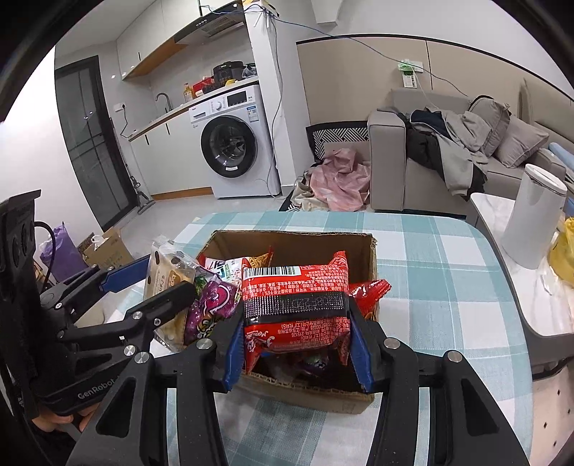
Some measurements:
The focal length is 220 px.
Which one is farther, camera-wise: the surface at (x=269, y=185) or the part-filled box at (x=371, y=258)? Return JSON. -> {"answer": "surface at (x=269, y=185)"}
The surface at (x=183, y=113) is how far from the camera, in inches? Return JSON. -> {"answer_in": 56.1}
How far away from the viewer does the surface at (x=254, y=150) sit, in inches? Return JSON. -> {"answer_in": 58.5}
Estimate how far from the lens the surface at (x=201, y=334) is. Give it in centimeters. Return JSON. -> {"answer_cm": 14.6}
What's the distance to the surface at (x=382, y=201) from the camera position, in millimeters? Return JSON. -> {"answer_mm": 1216}
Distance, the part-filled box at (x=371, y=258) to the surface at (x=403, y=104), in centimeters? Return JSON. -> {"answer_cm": 205.8}
